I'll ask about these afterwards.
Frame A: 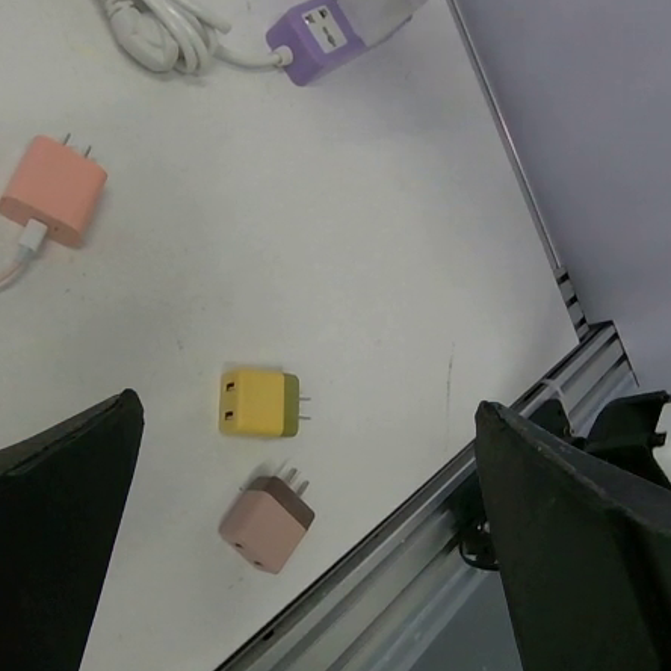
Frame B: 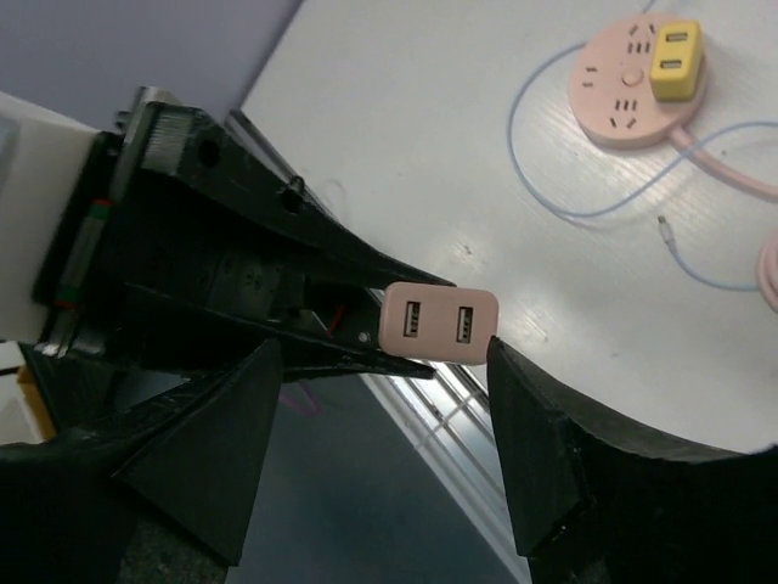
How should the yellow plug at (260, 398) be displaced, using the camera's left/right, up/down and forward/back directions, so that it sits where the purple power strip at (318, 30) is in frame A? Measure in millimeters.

Right: 34 millimeters; up: 277 millimeters; forward: 90 millimeters.

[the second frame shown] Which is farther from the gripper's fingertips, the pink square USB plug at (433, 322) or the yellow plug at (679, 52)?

The yellow plug.

